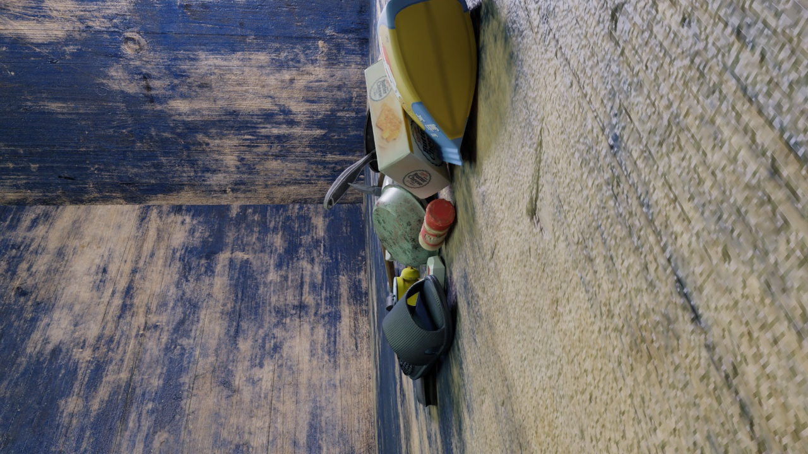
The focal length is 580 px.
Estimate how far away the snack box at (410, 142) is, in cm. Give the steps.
Opposite edges: (365, 70), (441, 190)
Real span across the view: about 21.5 cm
Span in pixels = sqrt((441 - 365)^2 + (190 - 70)^2) = 142 px
Depth = focal length * real span / span in pixels = 580 * 21.5 / 142 = 87.8 cm
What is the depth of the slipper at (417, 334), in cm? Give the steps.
Opposite edges: (433, 275), (412, 379)
Real span across the view: about 16.7 cm
Span in pixels = sqrt((433 - 412)^2 + (379 - 275)^2) = 106 px
Depth = focal length * real span / span in pixels = 580 * 16.7 / 106 = 91.4 cm
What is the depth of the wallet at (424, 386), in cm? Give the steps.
Opposite edges: (433, 365), (435, 405)
Real span across the view: about 7.3 cm
Span in pixels = sqrt((435 - 433)^2 + (405 - 365)^2) = 40 px
Depth = focal length * real span / span in pixels = 580 * 7.3 / 40 = 105.8 cm
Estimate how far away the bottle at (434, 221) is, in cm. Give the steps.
Opposite edges: (446, 199), (425, 249)
Real span across the view: about 8.0 cm
Span in pixels = sqrt((446 - 425)^2 + (249 - 199)^2) = 54 px
Depth = focal length * real span / span in pixels = 580 * 8.0 / 54 = 85.9 cm
